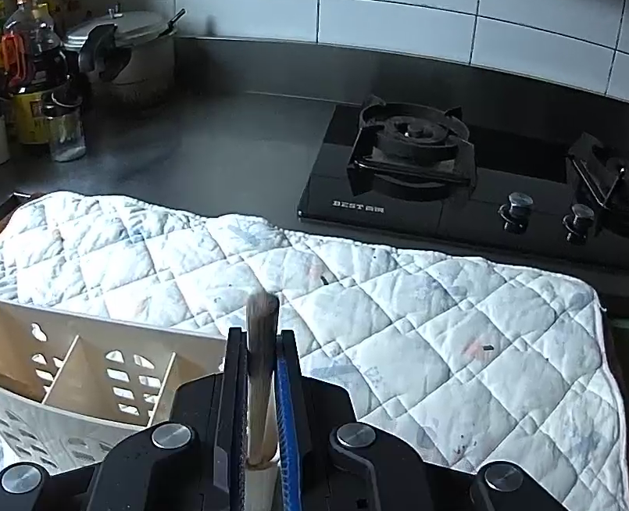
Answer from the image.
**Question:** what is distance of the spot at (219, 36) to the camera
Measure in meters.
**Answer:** Estimated at 0.953m.

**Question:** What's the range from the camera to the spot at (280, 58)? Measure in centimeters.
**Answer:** Somewhere near 94.5cm.

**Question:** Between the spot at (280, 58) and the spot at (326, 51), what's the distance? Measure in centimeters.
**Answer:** Looks like 9.8cm.

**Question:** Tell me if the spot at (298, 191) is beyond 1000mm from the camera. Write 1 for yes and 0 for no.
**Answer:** 0

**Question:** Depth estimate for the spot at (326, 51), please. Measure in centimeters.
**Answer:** That's 92.2cm.

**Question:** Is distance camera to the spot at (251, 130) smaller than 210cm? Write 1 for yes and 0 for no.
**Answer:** 1

